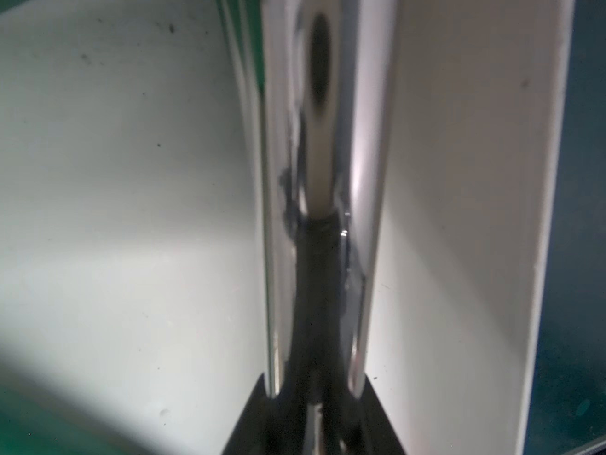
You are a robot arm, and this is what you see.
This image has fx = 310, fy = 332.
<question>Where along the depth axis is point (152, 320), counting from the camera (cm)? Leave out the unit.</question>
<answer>12.9</answer>
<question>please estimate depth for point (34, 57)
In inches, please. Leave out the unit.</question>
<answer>3.5</answer>
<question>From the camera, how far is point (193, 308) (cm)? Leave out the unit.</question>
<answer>13.3</answer>
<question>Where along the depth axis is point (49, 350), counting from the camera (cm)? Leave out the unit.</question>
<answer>12.2</answer>
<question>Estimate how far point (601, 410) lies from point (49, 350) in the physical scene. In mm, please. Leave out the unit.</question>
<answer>395</answer>
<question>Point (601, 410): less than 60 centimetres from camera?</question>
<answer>yes</answer>
